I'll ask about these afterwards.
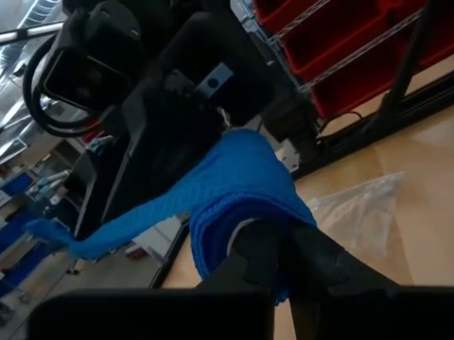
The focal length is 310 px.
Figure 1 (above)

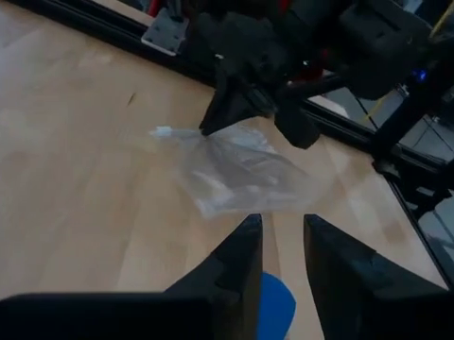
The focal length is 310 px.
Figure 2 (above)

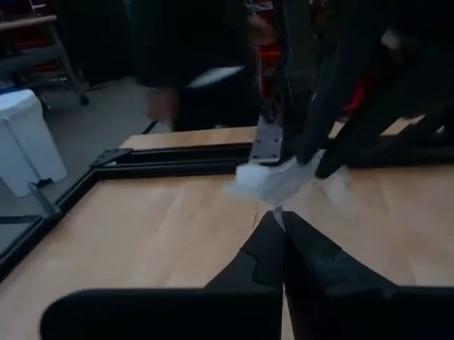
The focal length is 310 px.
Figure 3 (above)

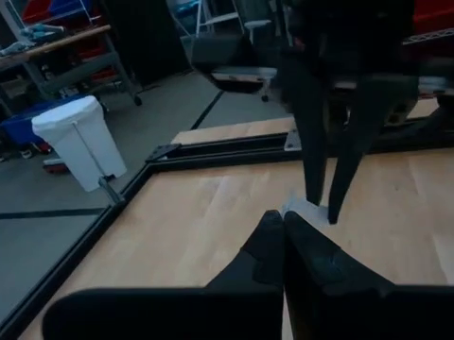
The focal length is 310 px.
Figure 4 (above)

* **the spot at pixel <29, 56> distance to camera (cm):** 287
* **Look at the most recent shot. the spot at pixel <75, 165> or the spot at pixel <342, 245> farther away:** spot at pixel <75, 165>
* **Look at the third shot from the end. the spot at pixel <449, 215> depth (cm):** 235
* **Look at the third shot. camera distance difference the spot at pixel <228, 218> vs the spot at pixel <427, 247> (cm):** 10
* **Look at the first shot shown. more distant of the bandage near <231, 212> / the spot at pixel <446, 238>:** spot at pixel <446, 238>
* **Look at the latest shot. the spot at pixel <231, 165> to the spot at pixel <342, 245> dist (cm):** 28
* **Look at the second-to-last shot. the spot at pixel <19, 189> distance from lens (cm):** 221
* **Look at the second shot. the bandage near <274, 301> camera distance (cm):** 21
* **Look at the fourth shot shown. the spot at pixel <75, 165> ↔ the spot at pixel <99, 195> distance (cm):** 28
